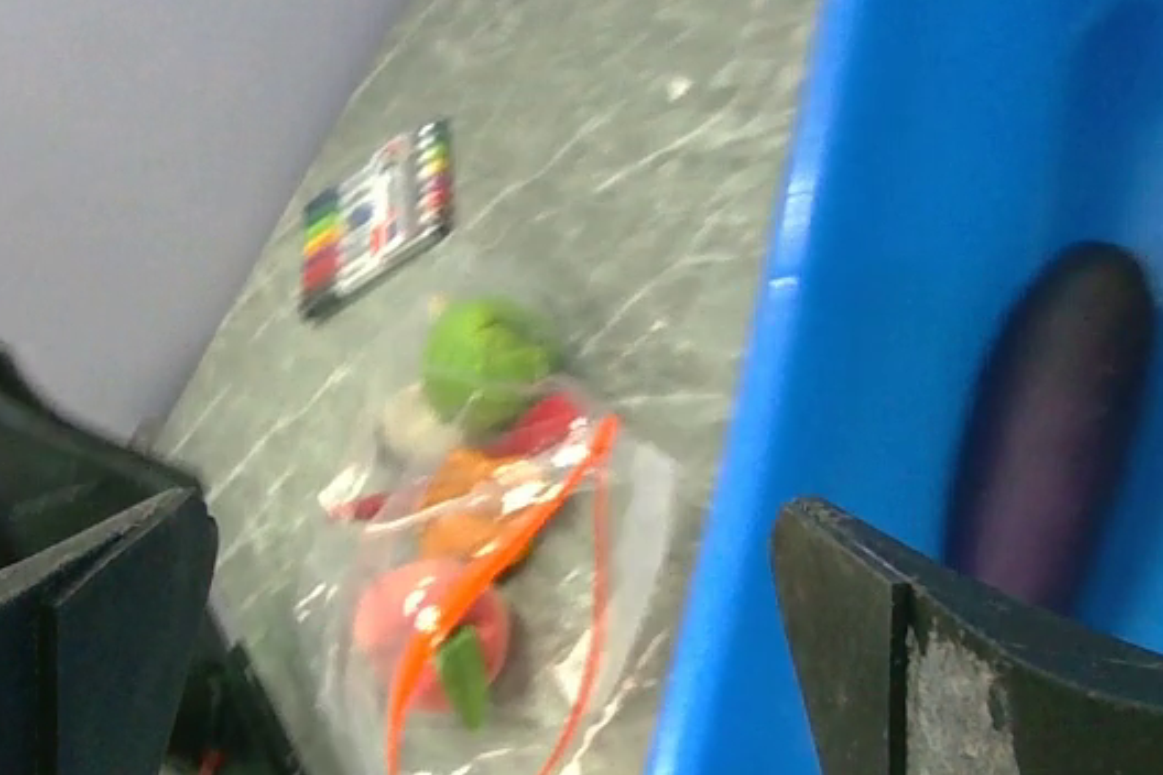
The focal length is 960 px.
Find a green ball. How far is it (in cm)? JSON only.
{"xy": [487, 362], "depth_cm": 45.9}
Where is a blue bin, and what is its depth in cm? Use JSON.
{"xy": [1131, 56], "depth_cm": 34.6}
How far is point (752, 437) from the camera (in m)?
0.269
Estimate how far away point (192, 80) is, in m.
0.701
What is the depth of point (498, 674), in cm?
47.0
